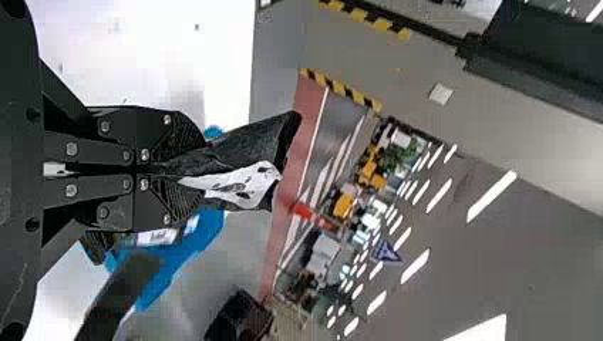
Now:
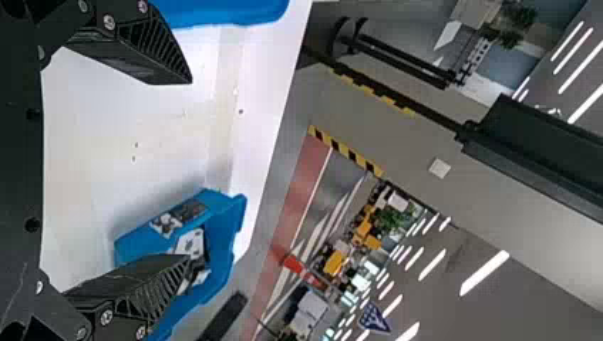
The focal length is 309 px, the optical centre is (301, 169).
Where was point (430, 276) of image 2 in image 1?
[437, 206]
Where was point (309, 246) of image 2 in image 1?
[316, 192]
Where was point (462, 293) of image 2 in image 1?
[470, 218]
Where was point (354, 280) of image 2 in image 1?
[364, 219]
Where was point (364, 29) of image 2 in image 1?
out of view
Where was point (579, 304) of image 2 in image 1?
[585, 215]
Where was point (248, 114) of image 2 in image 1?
[206, 29]
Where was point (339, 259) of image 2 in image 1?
[347, 201]
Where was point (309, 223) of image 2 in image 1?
[313, 169]
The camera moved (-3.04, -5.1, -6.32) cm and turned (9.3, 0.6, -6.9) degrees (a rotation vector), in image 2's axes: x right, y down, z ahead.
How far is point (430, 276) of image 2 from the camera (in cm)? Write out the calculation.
In image 1: (437, 206)
Lens distortion: small
With the camera's turn undone = (437, 206) rotated by (-9.3, -0.6, 6.9) degrees = (430, 275)
Parallax in y = 275 - 276 = -1 px, too small to triangulate
Depth: about 639.7 cm
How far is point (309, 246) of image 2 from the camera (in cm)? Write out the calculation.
In image 1: (316, 192)
Lens distortion: small
With the camera's turn undone = (316, 192) rotated by (-9.3, -0.6, 6.9) degrees = (307, 245)
Parallax in x = 307 - 309 = -2 px, too small to triangulate
Depth: about 628.3 cm
